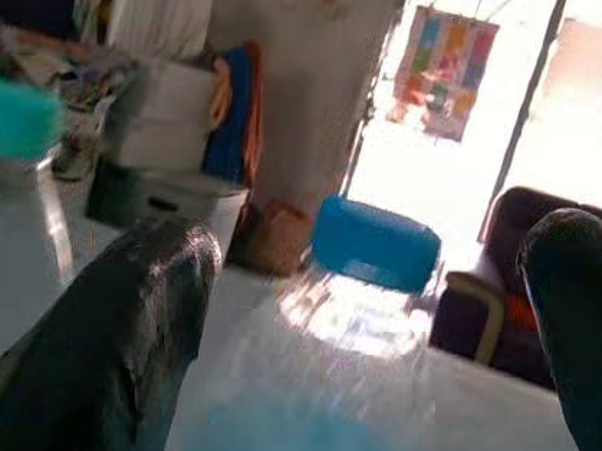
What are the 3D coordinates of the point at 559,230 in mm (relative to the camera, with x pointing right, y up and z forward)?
(42, -1, 93)

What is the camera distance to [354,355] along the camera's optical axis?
0.136 m

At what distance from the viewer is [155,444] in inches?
2.95

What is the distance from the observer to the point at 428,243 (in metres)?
0.138

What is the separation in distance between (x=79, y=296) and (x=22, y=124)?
104 mm

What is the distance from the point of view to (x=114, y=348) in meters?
0.064

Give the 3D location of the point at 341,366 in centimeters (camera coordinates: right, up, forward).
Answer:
(0.9, -3.3, 13.5)

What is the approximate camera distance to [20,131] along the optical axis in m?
0.156

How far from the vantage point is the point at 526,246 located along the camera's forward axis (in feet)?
0.337

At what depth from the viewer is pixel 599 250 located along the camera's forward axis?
8.3cm

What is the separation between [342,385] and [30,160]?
0.101 m

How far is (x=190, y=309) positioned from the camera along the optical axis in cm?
8.7

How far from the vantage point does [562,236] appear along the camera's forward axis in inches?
3.62

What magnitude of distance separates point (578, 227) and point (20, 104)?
0.138 meters

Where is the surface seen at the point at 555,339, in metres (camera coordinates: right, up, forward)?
(0.039, -0.018, 0.088)
